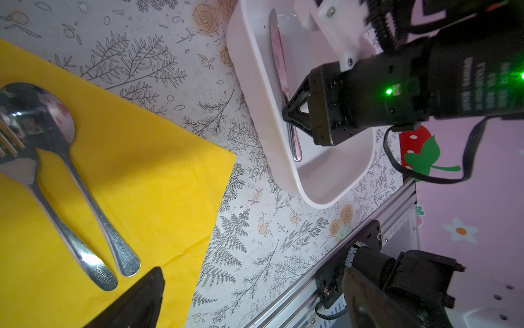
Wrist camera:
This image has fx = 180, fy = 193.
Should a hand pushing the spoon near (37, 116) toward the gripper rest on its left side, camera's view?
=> yes
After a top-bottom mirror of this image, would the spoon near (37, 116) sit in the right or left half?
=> left
